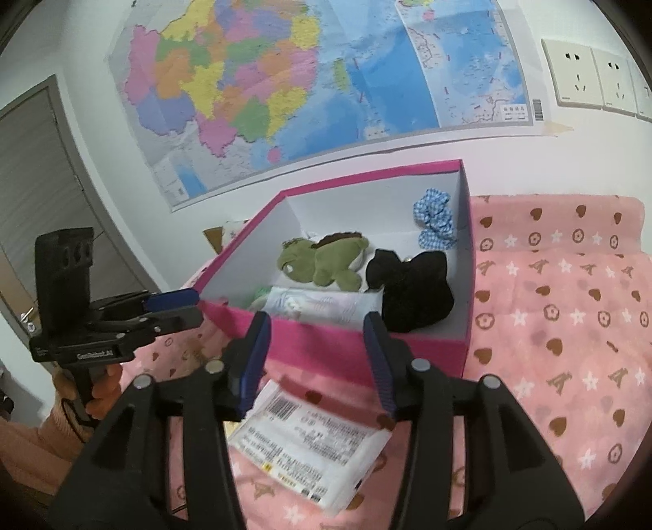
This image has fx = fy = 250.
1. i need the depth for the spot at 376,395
The depth is 7.8 in.
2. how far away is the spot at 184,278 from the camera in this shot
The depth is 42.7 in.
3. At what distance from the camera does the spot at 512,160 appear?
Approximately 9.1 in.
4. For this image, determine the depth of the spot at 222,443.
Maybe 1.8 in.
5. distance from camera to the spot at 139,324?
Maybe 5.6 in.
